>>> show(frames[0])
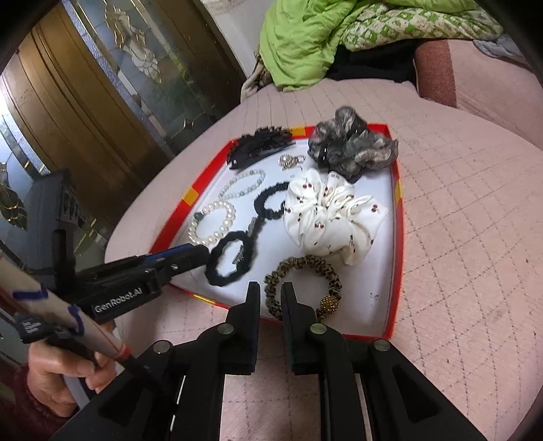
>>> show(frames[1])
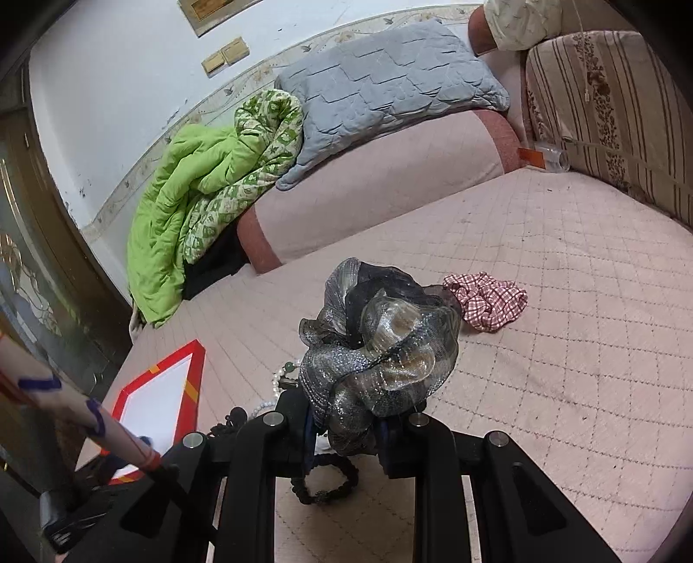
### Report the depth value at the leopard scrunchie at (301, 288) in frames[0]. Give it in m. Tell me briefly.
Around 0.163 metres.

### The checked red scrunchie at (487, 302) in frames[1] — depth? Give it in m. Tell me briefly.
Roughly 0.230 metres.

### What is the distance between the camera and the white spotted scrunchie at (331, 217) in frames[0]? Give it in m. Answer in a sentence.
The camera is 0.159 metres from the white spotted scrunchie at (331, 217) in frames[0].

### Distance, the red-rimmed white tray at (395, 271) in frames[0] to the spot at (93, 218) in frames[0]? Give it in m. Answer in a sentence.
They're about 0.986 metres apart.

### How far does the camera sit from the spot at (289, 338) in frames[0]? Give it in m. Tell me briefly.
0.078 metres.

